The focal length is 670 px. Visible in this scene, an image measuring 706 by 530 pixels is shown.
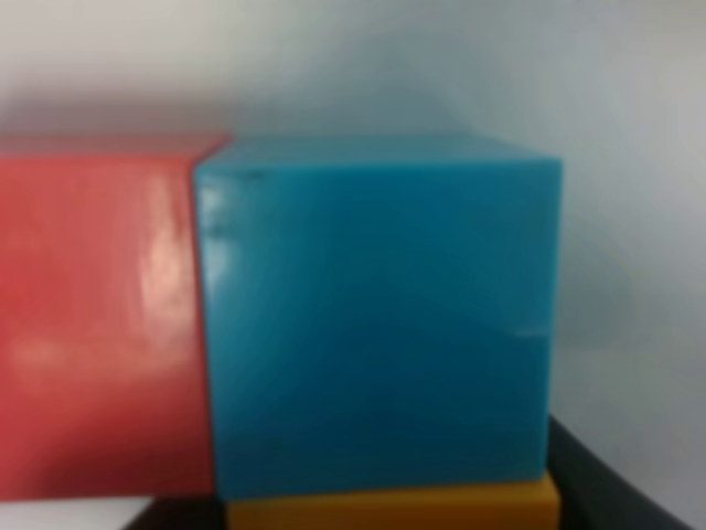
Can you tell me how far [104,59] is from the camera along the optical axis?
0.12 meters

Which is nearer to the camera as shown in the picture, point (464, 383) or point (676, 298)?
point (464, 383)

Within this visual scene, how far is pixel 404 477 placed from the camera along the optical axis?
0.09 m

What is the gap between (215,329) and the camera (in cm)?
8.0

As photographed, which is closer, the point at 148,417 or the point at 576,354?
the point at 148,417

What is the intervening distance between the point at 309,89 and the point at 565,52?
0.150ft

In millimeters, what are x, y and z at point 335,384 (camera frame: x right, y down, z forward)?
(-2, 15, 82)

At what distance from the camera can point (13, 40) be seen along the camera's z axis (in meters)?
0.12

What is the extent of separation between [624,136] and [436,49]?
3.8 cm

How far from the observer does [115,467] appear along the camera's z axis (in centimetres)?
8.5

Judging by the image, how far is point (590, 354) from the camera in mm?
135

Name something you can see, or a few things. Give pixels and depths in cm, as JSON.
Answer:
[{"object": "orange block", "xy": [392, 509], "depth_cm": 8.5}, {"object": "blue block", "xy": [375, 320], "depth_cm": 8.0}, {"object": "red block", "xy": [100, 320], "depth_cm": 8.2}]

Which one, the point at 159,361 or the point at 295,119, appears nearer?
the point at 159,361

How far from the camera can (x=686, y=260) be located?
0.427ft

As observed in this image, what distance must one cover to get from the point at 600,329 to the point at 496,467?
0.186ft

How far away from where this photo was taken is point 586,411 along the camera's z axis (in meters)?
0.14

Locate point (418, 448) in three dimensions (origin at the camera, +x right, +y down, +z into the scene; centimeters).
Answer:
(0.8, 2.3, 8.5)
